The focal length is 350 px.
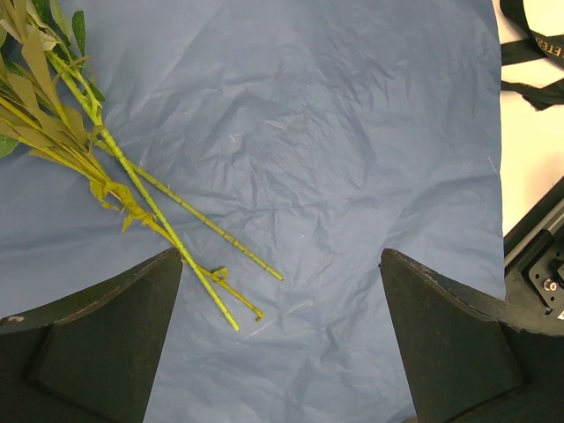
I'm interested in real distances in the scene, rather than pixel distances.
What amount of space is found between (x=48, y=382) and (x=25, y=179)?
0.286 meters

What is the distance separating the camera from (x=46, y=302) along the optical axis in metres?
0.301

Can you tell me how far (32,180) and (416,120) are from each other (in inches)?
14.40

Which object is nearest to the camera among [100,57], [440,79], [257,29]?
[100,57]

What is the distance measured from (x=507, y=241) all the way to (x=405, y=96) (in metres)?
0.219

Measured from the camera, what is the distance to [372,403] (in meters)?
0.379

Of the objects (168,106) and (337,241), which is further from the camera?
(337,241)

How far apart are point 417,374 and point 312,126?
0.886ft

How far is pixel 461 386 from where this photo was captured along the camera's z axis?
0.272ft

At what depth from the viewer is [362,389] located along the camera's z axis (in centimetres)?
37.6

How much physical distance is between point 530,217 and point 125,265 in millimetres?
462

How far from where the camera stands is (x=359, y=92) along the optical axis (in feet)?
1.138

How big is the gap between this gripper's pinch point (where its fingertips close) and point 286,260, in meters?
0.201

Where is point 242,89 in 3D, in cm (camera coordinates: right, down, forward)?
(-3.9, -11.9, 32.3)

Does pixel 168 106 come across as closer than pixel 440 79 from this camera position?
Yes

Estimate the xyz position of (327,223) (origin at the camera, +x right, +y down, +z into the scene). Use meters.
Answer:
(0.044, 0.007, 0.356)

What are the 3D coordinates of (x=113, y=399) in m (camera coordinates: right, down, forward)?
(-0.045, 0.049, 0.091)

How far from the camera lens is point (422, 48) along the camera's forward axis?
13.86 inches

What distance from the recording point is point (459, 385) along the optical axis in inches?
3.30

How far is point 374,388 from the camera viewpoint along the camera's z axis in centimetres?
37.8

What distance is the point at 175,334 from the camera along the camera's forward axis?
330mm

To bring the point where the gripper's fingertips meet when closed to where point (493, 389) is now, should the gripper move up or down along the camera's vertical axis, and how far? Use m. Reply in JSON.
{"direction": "down", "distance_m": 0.018}

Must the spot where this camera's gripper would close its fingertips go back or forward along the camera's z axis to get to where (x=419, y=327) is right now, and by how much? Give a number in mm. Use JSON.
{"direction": "back", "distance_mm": 41}

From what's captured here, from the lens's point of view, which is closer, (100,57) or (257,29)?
(100,57)

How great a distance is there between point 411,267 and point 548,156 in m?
0.417

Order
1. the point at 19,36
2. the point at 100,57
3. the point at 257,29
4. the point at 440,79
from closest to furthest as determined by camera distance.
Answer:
1. the point at 19,36
2. the point at 100,57
3. the point at 257,29
4. the point at 440,79

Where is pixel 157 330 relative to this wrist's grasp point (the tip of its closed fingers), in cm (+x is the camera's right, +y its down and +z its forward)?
(-4.3, 2.3, -2.8)
